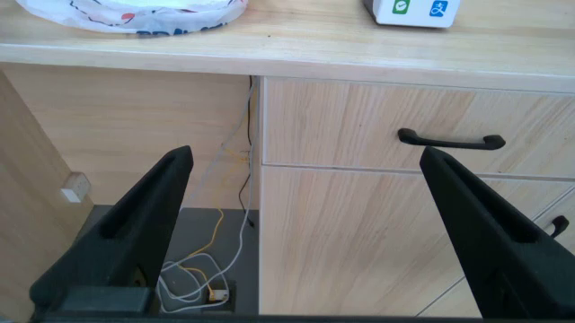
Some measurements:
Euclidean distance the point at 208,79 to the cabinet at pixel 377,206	61 centimeters
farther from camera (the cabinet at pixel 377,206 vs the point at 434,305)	The point at 434,305
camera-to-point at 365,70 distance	29 centimeters
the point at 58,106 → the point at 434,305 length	121 centimeters
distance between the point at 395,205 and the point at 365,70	23 centimeters
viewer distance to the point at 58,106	92 centimeters
